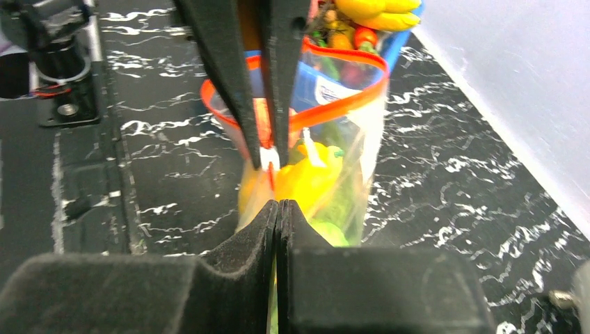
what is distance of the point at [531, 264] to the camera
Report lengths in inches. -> approximately 18.7 inches
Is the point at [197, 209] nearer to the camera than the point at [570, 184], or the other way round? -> the point at [197, 209]
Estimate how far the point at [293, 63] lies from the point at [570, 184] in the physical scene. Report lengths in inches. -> approximately 26.6 inches
